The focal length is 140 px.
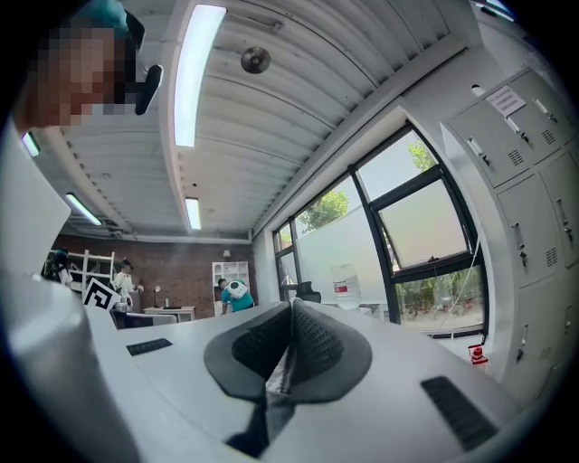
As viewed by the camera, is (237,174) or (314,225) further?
(314,225)

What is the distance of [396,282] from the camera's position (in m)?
1.26

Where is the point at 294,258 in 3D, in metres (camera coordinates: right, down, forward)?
(0.099, 0.614, 3.156)

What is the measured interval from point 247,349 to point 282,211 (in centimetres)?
315.7

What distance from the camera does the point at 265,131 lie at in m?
1.60

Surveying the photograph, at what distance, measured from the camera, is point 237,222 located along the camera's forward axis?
4.04 meters

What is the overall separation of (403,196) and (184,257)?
5.46 m

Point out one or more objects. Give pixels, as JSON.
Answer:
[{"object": "grey cloth", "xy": [280, 374]}]

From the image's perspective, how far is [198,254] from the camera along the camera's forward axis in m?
3.95

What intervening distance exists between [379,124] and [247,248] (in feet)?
15.90

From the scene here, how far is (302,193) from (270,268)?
239.5cm

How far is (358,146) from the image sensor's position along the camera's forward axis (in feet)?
5.15

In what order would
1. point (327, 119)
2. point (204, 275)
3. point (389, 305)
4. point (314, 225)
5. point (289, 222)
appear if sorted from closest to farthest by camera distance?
point (389, 305)
point (327, 119)
point (314, 225)
point (289, 222)
point (204, 275)

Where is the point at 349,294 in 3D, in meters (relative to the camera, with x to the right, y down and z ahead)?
(0.574, 0.603, 1.193)

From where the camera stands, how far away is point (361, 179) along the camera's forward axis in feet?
5.96

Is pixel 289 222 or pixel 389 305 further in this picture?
pixel 289 222

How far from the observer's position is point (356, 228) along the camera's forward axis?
6.284 ft

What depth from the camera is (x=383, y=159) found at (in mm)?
1539
